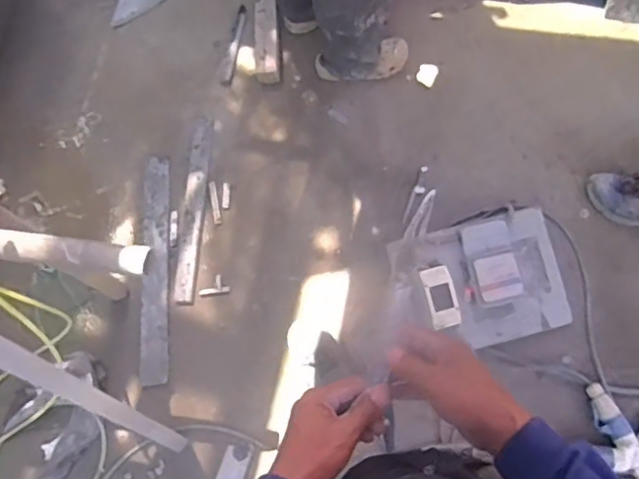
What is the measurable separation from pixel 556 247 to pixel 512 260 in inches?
6.08

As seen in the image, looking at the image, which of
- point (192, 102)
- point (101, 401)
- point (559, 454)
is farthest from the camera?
point (192, 102)

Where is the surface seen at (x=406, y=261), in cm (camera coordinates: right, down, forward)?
(8.5, 2.1, 58.2)

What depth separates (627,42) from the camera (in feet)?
5.44

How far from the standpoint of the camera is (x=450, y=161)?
5.233ft

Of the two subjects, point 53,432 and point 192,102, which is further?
point 192,102

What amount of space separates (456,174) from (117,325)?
966 mm

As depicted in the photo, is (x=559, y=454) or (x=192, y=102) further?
(x=192, y=102)

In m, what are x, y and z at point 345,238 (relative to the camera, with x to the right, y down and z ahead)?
(0.071, -0.004, 1.591)

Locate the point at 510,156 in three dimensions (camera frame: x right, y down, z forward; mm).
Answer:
(496, -216, 1542)

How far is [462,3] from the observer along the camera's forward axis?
68.64 inches

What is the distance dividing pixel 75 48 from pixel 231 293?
2.981 ft

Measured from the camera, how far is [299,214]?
1628mm

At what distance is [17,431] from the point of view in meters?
1.46

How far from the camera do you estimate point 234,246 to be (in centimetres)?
161.4

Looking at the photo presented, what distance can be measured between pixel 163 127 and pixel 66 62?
38.2cm

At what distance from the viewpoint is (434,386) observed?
22.08 inches

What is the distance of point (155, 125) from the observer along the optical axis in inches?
69.28

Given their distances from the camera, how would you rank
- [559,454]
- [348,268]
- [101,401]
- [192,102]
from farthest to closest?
[192,102]
[348,268]
[101,401]
[559,454]

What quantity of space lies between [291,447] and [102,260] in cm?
54.1

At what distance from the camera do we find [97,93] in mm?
1798

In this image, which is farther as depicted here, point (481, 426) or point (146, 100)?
point (146, 100)

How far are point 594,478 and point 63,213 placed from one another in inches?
61.14
